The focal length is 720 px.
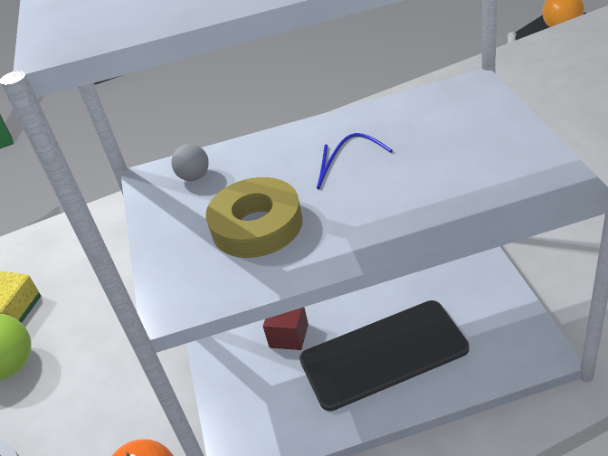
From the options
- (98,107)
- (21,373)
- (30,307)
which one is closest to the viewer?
(98,107)

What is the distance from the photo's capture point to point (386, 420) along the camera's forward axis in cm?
64.9

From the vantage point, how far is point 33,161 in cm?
269.3

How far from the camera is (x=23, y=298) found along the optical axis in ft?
2.731

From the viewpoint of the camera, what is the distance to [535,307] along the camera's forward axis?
717 mm

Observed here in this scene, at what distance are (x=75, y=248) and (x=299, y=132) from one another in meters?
0.413

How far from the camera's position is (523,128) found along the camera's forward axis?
59.9 cm

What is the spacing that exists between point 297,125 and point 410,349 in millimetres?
240

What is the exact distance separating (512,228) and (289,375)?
28.8cm

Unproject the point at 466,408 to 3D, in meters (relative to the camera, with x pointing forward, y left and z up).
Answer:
(0.645, -0.146, -0.162)

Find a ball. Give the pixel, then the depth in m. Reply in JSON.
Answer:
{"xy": [190, 162], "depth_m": 0.594}

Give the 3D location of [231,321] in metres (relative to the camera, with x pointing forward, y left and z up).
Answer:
(0.498, 0.050, -0.065)

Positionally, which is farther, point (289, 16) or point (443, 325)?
point (443, 325)

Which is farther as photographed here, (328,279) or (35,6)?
(328,279)

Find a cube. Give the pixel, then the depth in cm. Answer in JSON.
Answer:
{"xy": [287, 329], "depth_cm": 70.6}

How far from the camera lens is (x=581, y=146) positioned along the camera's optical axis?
0.915m

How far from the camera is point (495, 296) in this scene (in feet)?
2.414

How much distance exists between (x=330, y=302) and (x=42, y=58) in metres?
0.462

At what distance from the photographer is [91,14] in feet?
1.296
